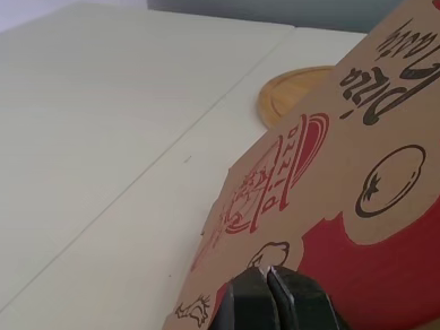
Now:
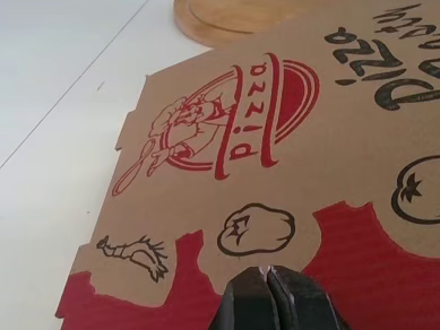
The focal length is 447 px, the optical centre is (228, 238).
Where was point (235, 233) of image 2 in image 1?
out of view
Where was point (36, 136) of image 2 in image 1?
[121, 191]
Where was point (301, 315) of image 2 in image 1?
on the gripper
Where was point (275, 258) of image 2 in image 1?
out of view
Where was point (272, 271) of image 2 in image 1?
on the gripper
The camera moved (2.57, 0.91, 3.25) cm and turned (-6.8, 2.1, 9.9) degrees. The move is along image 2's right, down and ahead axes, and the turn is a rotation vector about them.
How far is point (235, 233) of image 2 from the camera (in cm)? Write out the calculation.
In image 1: out of view, so can't triangulate
Depth by eye ≈ 12.8 cm
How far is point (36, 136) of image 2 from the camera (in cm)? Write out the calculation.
In image 1: (121, 191)
Lens distortion: small
Without the rotation = (121, 191) rotated by (6.8, -2.1, -9.9) degrees = (90, 157)
Parallax in x = 90 − 36 = 54 px
Pixels from centre = 90 − 228 = -138 px
Depth = (focal length × move right − pixels from centre × move ahead) / parallax = (447 × 2.57 − (-138) × 3.25) / 54 = (1148.79 − (-448.5)) / 54 = 1597.29 / 54 = 29.6 cm
